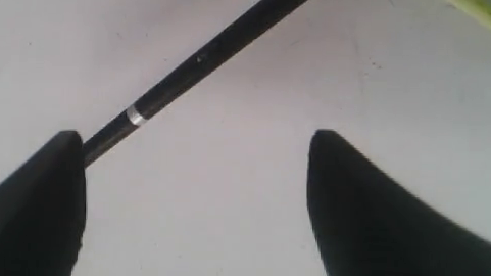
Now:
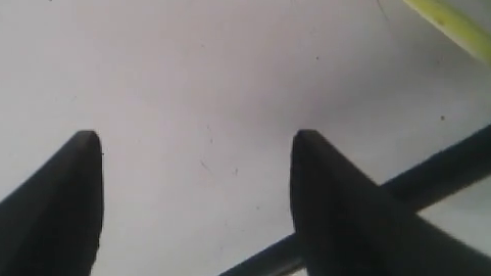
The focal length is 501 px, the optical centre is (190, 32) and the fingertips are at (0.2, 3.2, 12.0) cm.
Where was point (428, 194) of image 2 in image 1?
[279, 11]
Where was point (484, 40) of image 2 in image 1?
out of view
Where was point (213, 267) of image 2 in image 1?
[132, 97]
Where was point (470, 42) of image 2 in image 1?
out of view
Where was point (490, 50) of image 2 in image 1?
out of view
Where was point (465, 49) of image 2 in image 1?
out of view
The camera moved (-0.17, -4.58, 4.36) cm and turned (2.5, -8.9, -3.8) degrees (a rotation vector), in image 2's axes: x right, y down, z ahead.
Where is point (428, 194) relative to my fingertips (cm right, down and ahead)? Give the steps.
Same point in image 1: (279, 11)
Lens distortion: small
Without the rotation = (279, 11) rotated by (-2.5, 8.9, 3.8) degrees = (363, 41)
Disparity in y = 41 − 194 = -153 px
Pixels from centre = 41 − 32 = 9 px
Depth = (focal length × move down − pixels from centre × move ahead) / disparity = (501 × (-4.58) − 9 × 4.36) / (-153) = (-2294.58 − 39.24) / (-153) = -2333.82 / (-153) = 15.3 cm
Right of the camera = (x − centre x) × depth / focal length = (428 − 190) × 15.3 / 501 = 7.3 cm
Down from the camera = (y − centre y) × depth / focal length = (194 − 32) × 15.3 / 501 = 4.9 cm
From the fingertips = (right, down, depth) − fingertips = (7.3, 4.9, 15.3) − (0.2, 3.2, 12.0) = (7.1, 1.7, 3.3) cm
Between the fingers? no
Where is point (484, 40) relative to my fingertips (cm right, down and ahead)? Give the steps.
Same point in image 1: out of view, so can't triangulate
Depth by eye ≈ 15.6 cm
Right of the camera ≈ 9.0 cm
Down from the camera ≈ 0.3 cm
From the fingertips = (right, down, depth) − fingertips = (9.0, 0.3, 15.6) − (0.2, 3.2, 12.0) = (8.8, -2.9, 3.6) cm
Between the fingers? no
